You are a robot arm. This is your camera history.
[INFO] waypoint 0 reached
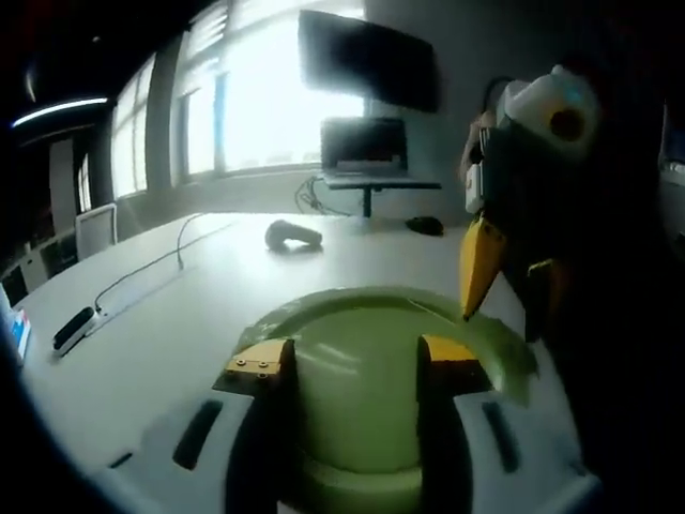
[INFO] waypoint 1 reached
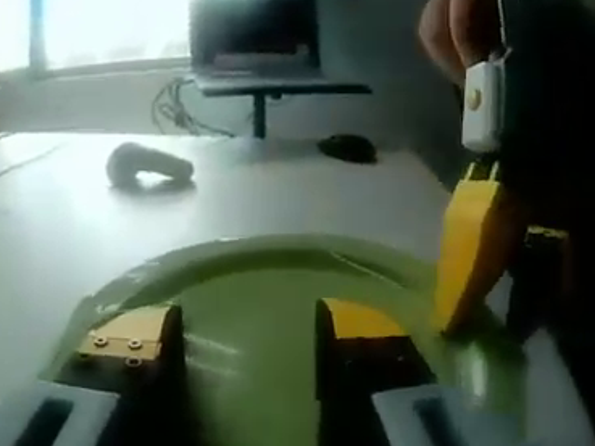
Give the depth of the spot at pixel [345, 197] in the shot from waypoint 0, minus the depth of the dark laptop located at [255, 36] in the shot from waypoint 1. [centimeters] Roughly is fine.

33 cm

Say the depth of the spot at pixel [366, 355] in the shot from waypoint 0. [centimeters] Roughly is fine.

12 cm

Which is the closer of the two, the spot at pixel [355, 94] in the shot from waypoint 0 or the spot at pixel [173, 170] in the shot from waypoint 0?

the spot at pixel [355, 94] in the shot from waypoint 0

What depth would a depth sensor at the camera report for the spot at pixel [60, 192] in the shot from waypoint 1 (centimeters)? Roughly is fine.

39 cm

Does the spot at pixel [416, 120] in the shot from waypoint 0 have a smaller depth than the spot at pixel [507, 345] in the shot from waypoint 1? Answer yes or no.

no

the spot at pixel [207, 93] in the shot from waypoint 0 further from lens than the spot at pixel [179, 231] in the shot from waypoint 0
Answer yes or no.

yes

